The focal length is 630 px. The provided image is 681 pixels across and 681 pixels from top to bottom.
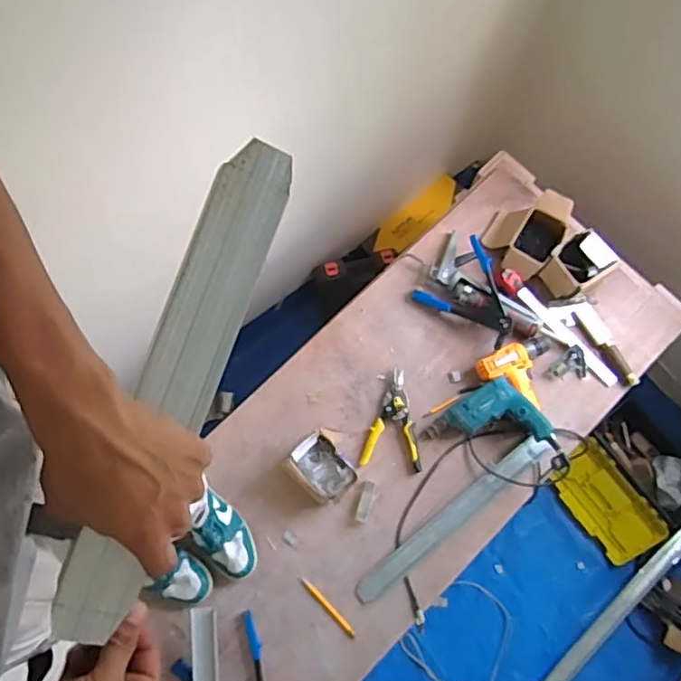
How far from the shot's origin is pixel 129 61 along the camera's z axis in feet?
5.127

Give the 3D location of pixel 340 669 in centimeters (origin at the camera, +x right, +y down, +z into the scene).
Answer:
(0.0, 68.7, 131.2)

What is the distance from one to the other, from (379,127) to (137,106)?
680mm

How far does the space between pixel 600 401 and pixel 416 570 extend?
0.584m

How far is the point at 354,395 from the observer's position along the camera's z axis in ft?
4.791

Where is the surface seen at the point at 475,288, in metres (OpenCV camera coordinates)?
(0.320, -0.125, 1.493)

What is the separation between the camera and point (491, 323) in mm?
1476

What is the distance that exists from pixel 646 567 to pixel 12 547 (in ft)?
6.916

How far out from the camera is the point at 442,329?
1505mm

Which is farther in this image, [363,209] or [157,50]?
[363,209]

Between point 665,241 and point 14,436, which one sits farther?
point 665,241

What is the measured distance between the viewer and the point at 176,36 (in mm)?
1511

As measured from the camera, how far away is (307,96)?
5.748 ft

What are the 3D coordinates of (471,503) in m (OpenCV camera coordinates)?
(0.292, 0.363, 1.401)

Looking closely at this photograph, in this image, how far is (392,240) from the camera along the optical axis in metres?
2.214

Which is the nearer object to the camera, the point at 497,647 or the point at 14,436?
the point at 14,436

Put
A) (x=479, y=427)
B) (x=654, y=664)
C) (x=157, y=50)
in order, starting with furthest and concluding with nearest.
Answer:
(x=654, y=664), (x=157, y=50), (x=479, y=427)

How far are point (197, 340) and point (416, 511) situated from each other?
3.559ft

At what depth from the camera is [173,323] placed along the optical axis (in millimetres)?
424

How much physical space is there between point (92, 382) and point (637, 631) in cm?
222.5

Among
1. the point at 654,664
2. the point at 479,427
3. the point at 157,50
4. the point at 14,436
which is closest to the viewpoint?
the point at 14,436

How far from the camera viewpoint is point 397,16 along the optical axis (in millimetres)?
1583

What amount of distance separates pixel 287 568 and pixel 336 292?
0.966 m
